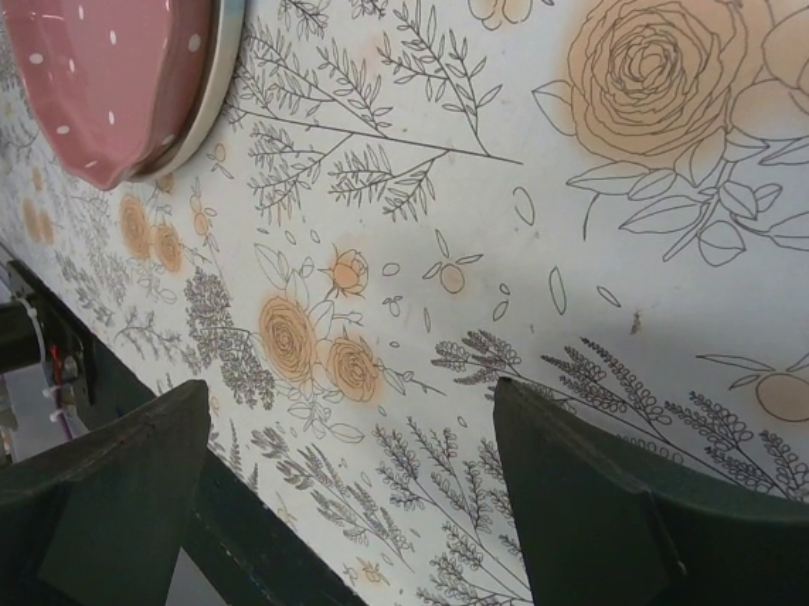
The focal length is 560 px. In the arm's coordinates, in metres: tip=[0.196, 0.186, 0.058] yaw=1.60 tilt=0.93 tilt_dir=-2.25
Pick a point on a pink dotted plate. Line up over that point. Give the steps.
Pink dotted plate: at (108, 46)
Where the gripper would land: (456, 347)
Gap right in the image ≈ -0.185 m
Gap up in the image ≈ 0.105 m
Image right, in the arm's axes = (cos(yaw), sin(yaw)) = (cos(1.60), sin(1.60)) = (-0.029, 1.000)
Image up, in the arm's axes = (-sin(yaw), cos(yaw)) = (-1.000, -0.029)
Move = gap right × image right + gap up × image up = -0.185 × (-0.029, 1.000) + 0.105 × (-1.000, -0.029) = (-0.100, -0.188) m
Goal = tip + move = (0.196, 0.186) + (-0.100, -0.188) = (0.096, -0.002) m
Length of the move = √((-0.100)² + (-0.188)²) = 0.213 m
Lined up before the move (within 0.02 m)? 0.213 ≥ 0.02, so no
